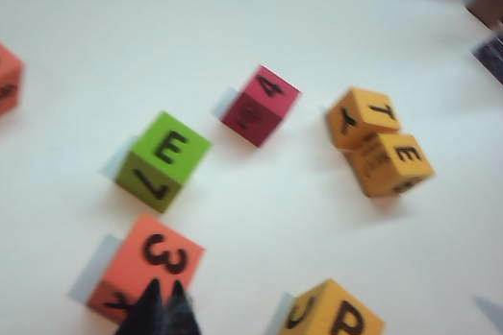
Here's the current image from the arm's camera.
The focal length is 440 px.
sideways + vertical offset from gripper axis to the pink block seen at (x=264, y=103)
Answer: Right 59 millimetres, down 102 millimetres.
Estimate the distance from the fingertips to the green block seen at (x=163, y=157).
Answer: 236 millimetres.
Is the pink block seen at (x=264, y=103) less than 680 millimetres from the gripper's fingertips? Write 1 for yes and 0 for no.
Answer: 1
